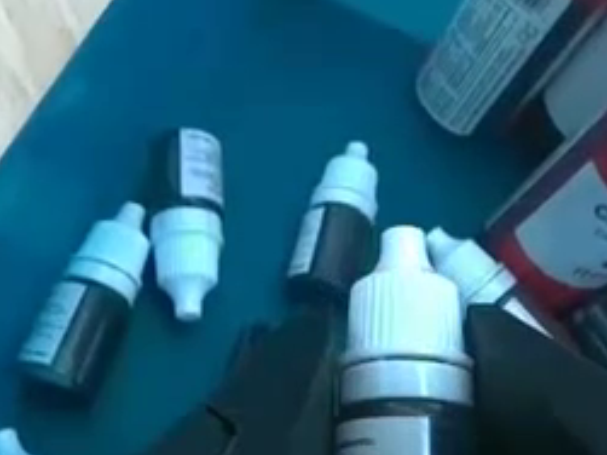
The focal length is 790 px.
Q1. How far into the scene is the spot at pixel 291,15, counting from the camera, in cm? Tell me briefly.
A1. Its depth is about 25.0cm.

Q2. Work out how much farther the spot at pixel 264,76 lies from the camera than the spot at pixel 342,255 does. (Unit: cm) Tell me briefly.
A2. The spot at pixel 264,76 is 4.0cm farther back.

Q3. Is the spot at pixel 221,25 located more distant from the camera compared to the spot at pixel 567,3? Write 1 for yes and 0 for no.
A3. 1

Q4. Can you measure the spot at pixel 221,25 to the spot at pixel 255,168, in cm? Tell me briefly.
A4. Straight line: 4.5cm.

Q5. Tell me if the spot at pixel 351,235 is nearer to the camera than 45cm. Write 1 for yes and 0 for no.
A5. 1

Q6. How much distance lies between the spot at pixel 342,255 and the spot at pixel 567,3, point to point, in cm? Tell me briefly.
A6. About 8.3cm, straight-line.

Q7. Measure how far the spot at pixel 351,235 and the spot at pixel 291,15 are from each other. (Unit: cm) Tell me briefly.
A7. It comes to 8.7cm.

Q8. What is the depth value of the spot at pixel 255,168, in cm? Tell me briefly.
A8. The spot at pixel 255,168 sits about 22.0cm away.

